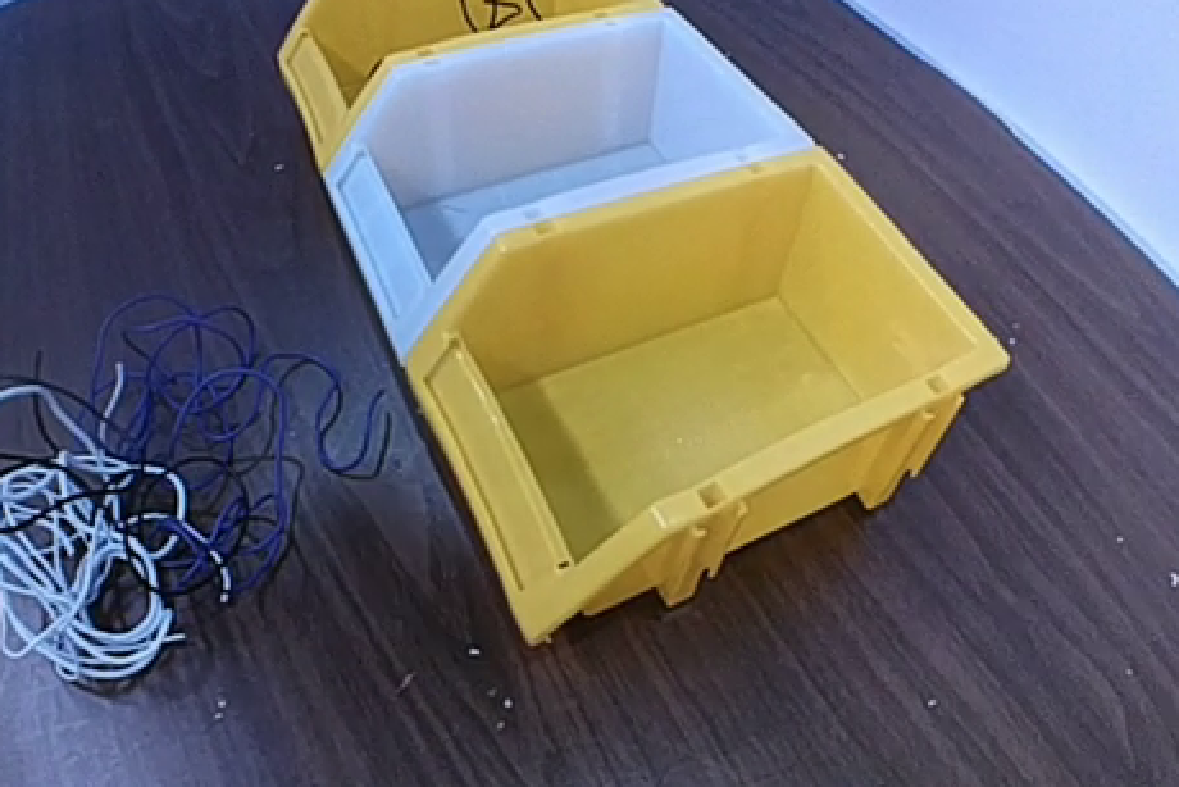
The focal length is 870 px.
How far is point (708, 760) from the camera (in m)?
0.265
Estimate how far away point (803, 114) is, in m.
0.478
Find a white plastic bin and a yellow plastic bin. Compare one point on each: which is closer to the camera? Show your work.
White plastic bin: at (480, 142), depth: about 40.2 cm
Yellow plastic bin: at (675, 372), depth: about 35.7 cm
Depths: 35.7 < 40.2
Closer: yellow plastic bin
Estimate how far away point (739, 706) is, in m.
0.276
